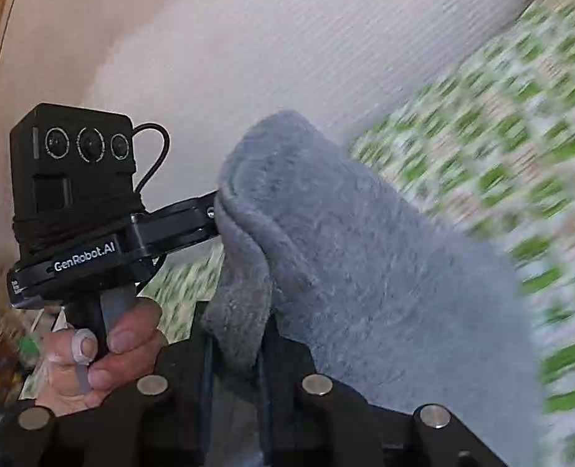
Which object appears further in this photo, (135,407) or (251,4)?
(251,4)

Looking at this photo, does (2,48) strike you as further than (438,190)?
Yes

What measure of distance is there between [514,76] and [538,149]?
11.9 centimetres

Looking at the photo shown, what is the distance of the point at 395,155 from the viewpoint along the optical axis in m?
0.467

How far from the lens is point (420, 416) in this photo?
0.074m

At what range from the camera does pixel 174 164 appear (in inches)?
29.08

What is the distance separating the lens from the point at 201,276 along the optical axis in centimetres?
73.8

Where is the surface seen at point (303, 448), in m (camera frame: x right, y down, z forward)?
(0.005, 0.043, 0.069)

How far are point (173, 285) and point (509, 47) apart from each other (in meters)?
0.778

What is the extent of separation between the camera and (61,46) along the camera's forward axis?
0.764 m

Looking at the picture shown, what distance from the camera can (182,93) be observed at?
635 millimetres

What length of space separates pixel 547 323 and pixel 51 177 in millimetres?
338

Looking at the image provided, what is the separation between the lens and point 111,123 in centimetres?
24.9

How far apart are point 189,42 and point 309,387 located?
633 mm

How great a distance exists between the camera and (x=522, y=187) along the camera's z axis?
0.287 metres

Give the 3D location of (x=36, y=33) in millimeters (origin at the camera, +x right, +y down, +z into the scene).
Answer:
(-637, -526, 739)

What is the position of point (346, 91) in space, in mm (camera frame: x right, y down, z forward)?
(100, -227, 590)

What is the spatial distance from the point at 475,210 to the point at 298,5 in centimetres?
40.5

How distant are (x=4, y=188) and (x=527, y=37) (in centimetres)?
169.7

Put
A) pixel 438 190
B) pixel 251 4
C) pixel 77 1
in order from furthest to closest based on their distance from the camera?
pixel 77 1, pixel 251 4, pixel 438 190

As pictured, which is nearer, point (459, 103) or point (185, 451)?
point (185, 451)

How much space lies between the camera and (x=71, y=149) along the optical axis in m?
0.212

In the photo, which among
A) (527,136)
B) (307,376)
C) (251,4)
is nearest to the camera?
(307,376)
